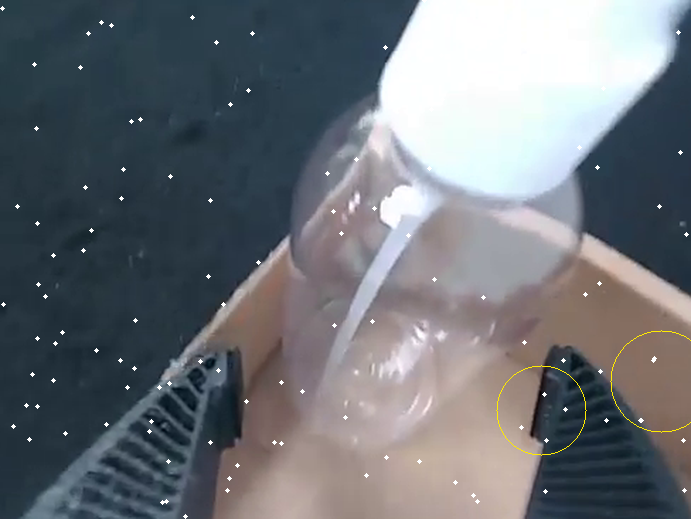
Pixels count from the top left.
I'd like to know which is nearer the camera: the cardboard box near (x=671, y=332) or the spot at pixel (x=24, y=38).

Looks like the cardboard box near (x=671, y=332).

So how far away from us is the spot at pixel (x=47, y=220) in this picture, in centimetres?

18.5 cm, roughly.

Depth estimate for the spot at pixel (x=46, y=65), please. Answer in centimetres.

20.9 cm from the camera.

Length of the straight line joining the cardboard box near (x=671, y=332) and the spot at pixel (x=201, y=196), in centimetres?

Approximately 12.8 cm.

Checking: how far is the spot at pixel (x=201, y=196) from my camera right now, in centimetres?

It's about 19.2 cm away.

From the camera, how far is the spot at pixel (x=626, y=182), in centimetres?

Estimated at 20.7 cm.

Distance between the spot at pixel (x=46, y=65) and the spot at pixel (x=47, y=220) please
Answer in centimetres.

It's about 5.8 cm.

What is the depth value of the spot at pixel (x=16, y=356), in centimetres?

The camera is 16.7 cm from the spot at pixel (x=16, y=356).

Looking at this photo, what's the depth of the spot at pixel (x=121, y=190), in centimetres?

The camera is 19.1 cm from the spot at pixel (x=121, y=190).

